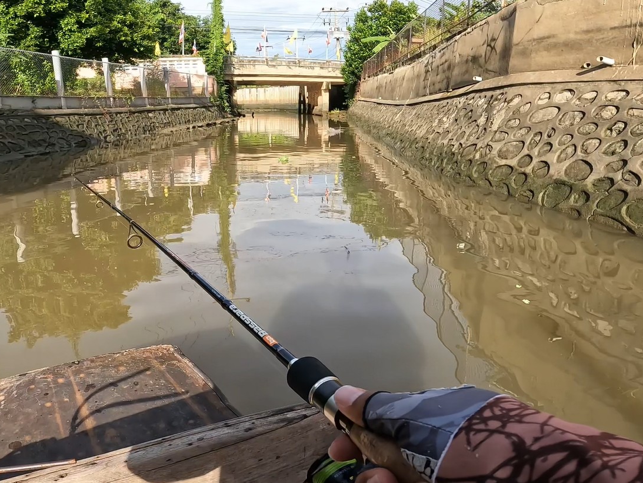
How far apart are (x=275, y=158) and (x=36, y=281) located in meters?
9.20

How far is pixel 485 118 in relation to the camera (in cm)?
899

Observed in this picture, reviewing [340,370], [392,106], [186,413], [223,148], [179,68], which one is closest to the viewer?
[186,413]

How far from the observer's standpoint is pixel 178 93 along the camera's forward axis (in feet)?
86.0

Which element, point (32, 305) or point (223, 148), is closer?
point (32, 305)

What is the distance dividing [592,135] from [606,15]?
2203mm

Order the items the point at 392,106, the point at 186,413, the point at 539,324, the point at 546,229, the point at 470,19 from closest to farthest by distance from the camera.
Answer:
the point at 186,413 → the point at 539,324 → the point at 546,229 → the point at 470,19 → the point at 392,106

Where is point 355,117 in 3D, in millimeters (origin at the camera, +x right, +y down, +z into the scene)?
(1973, -7318, 29828)

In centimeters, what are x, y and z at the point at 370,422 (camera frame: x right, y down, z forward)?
(10, 38, 105)

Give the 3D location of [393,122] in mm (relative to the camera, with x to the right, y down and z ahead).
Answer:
(2422, -4010, 17100)

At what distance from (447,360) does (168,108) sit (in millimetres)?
22482

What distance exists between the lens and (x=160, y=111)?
21890 millimetres

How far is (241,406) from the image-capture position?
258cm

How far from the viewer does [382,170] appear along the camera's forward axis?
34.7 ft

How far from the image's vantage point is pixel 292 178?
9.66 metres

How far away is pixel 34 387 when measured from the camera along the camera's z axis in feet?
7.62

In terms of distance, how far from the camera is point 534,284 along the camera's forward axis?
4087 mm

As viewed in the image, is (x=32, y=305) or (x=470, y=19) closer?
(x=32, y=305)

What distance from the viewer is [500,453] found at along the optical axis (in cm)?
88

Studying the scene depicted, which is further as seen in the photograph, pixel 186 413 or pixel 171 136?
pixel 171 136

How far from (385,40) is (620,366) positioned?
32.7 m

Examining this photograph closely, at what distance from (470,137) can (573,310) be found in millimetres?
5868

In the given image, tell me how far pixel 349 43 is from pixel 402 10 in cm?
433
